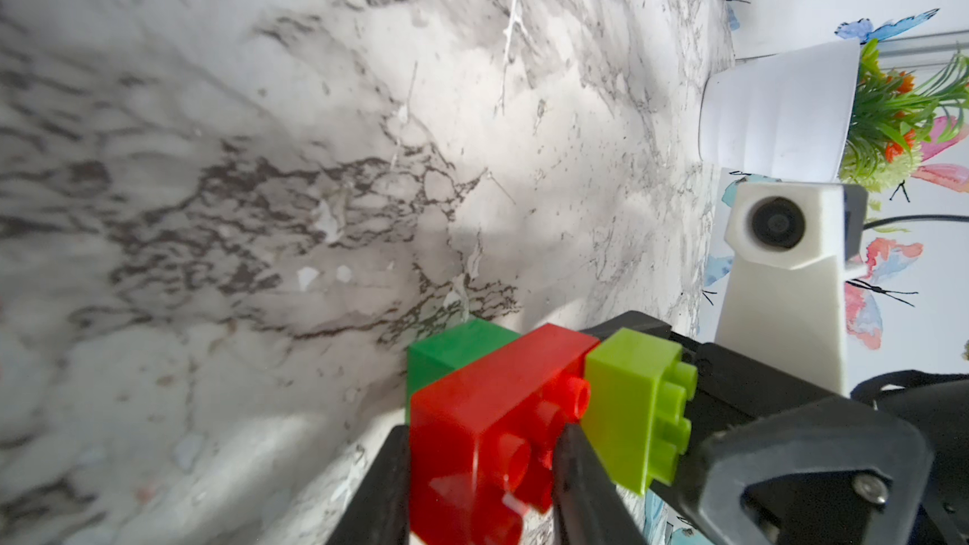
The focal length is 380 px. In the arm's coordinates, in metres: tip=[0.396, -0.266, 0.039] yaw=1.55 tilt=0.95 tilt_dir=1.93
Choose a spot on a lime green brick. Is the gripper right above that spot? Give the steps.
Lime green brick: at (637, 428)
Where the gripper would land: (404, 400)
Offset right in the image ≈ 0.019 m
Offset up in the image ≈ 0.006 m, after correcting for the viewing angle (in raw pixels, the point is below the landing spot)
Image right, in the arm's axes = (cos(yaw), sin(yaw)) = (cos(1.55), sin(1.55)) = (0.021, 1.000)
Image up, in the arm's axes = (-sin(yaw), cos(yaw)) = (-1.000, 0.021)
Move = offset right × image right + offset up × image up = 0.019 × (0.021, 1.000) + 0.006 × (-1.000, 0.021) = (-0.006, 0.019) m
Goal = tip + move = (0.396, -0.266) + (-0.006, 0.019) = (0.390, -0.247) m
Distance to move = √((-0.006)² + 0.019²) = 0.01992 m
Lined up (within 0.02 m)? 0.01992 < 0.02, so yes
